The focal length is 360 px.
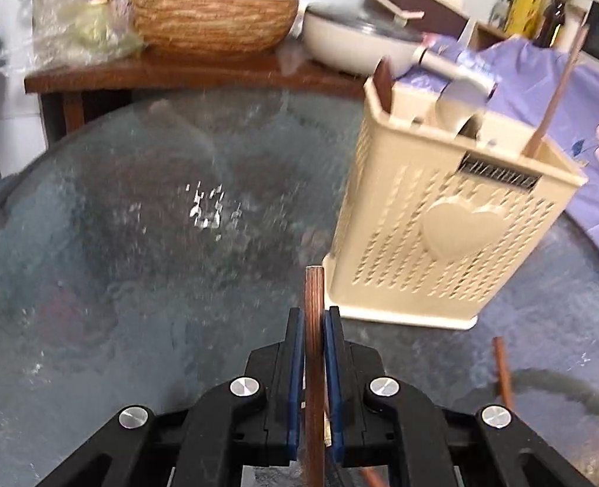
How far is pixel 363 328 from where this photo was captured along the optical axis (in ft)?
0.869

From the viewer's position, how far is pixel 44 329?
0.688ft

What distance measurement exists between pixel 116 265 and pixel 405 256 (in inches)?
8.70

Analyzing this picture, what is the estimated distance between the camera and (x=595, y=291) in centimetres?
34.2

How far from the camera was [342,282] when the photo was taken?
250mm

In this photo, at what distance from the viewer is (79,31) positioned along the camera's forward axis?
0.558 meters

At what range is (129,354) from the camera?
0.708 ft

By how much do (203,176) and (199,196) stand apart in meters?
0.037

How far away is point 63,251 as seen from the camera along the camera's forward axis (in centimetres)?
26.3

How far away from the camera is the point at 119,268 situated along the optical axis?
0.265m

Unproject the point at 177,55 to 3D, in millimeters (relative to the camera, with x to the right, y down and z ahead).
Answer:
(-258, -386, 649)

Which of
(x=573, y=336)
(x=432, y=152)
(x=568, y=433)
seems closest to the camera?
(x=432, y=152)

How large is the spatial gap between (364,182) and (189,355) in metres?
0.157

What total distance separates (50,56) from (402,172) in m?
0.761

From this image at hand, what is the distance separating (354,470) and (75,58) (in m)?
0.816

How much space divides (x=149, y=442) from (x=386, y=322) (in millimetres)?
227

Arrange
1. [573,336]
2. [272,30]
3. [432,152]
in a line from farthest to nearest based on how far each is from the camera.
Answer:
1. [272,30]
2. [573,336]
3. [432,152]

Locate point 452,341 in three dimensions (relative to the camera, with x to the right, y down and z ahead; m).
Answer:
(0.123, 0.080, 0.267)

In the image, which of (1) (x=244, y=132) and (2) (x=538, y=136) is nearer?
(2) (x=538, y=136)

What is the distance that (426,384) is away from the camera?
0.771 ft

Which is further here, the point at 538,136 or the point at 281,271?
the point at 281,271

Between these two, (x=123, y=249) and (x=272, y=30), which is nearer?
(x=123, y=249)

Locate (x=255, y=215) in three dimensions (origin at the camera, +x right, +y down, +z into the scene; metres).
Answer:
(-0.042, -0.027, 0.342)
